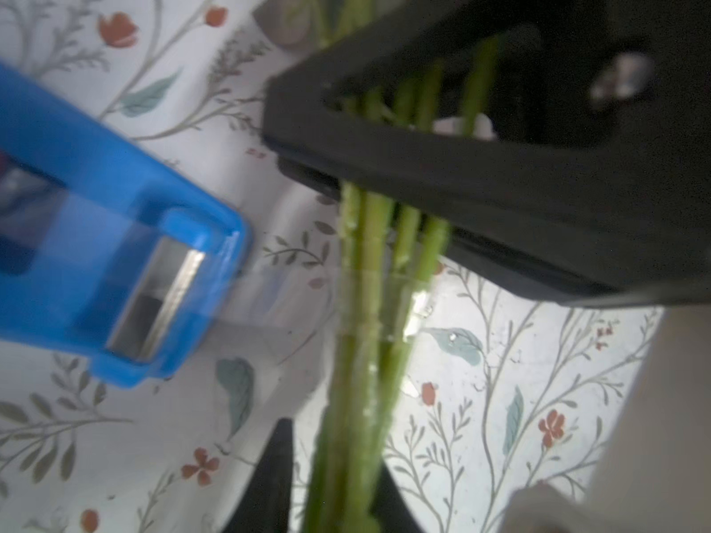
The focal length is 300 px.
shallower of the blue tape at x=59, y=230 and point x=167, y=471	the blue tape at x=59, y=230
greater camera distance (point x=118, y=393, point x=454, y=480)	point x=454, y=480
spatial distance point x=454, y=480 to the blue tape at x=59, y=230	16.1 cm
